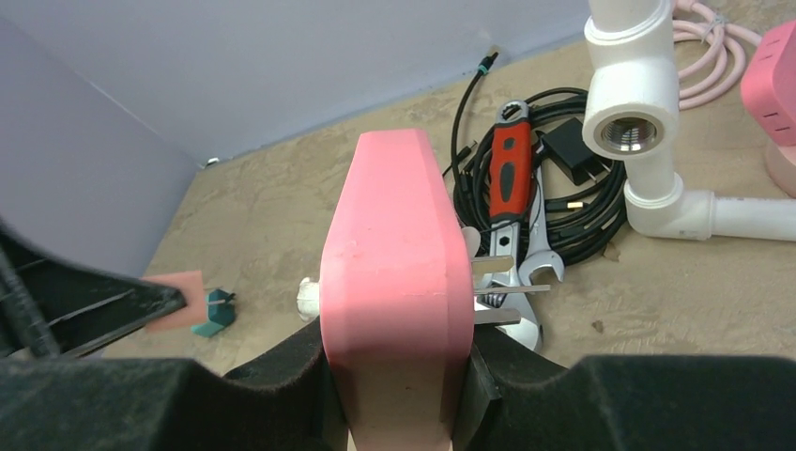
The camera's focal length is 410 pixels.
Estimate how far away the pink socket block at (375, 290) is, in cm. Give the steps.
Real span: about 3.0 cm
Opposite edges: (320, 292), (472, 289)
Span in pixels = sqrt((472 - 320)^2 + (292 - 289)^2) = 152 px
Distance = focal length * real span / span in pixels = 410 * 3.0 / 152 = 8.1 cm
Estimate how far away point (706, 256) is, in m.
0.270
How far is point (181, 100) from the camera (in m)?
0.669
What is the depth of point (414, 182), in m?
0.114
